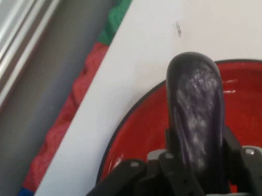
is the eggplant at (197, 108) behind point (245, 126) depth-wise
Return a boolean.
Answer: False
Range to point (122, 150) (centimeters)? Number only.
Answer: 28
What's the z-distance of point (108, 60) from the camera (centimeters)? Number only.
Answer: 32
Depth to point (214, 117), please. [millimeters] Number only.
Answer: 163
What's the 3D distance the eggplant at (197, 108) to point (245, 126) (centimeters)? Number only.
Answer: 14
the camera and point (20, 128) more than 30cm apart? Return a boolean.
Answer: True
